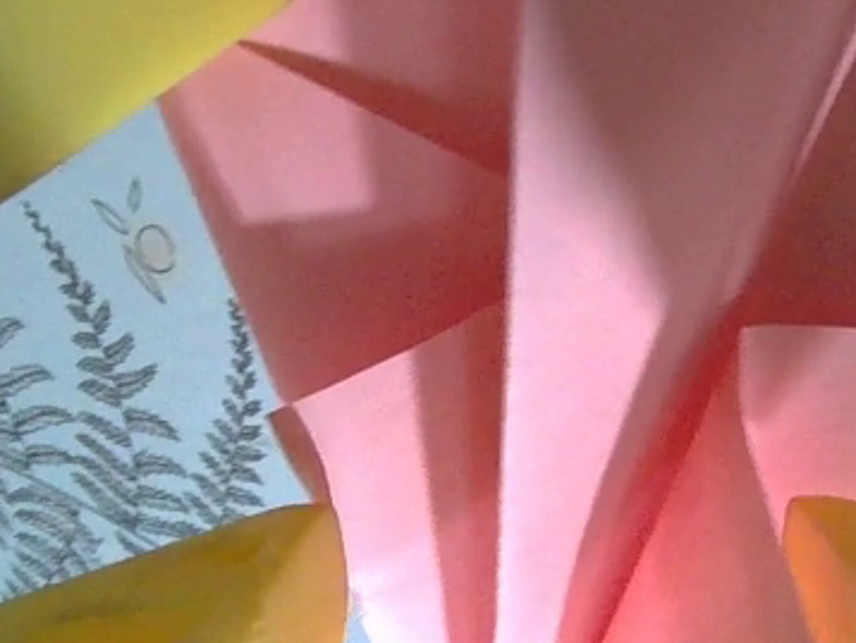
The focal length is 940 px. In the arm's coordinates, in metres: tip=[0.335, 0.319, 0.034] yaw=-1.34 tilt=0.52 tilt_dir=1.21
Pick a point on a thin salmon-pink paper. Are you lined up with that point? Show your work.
Thin salmon-pink paper: pixel (775, 96)
Going straight down, the gripper lands at: (632, 465)
Error right in the picture ≈ 0.018 m
Error up in the picture ≈ 0.044 m
Picture right, in the arm's axes = (cos(yaw), sin(yaw)) = (cos(-1.34), sin(-1.34)) = (0.229, -0.973)
Picture up, in the arm's axes = (-sin(yaw), cos(yaw)) = (0.973, 0.229)
Move = error right × picture right + error up × picture up = 0.018 × (0.229, -0.973) + 0.044 × (0.973, 0.229) = (0.047, -0.007) m
Goal = tip + move = (0.335, 0.319) + (0.047, -0.007) = (0.382, 0.312) m
Length of the move = √(0.047² + (-0.007)²) = 0.048 m
Lined up (within 0.02 m)? 0.048 ≥ 0.02, so no
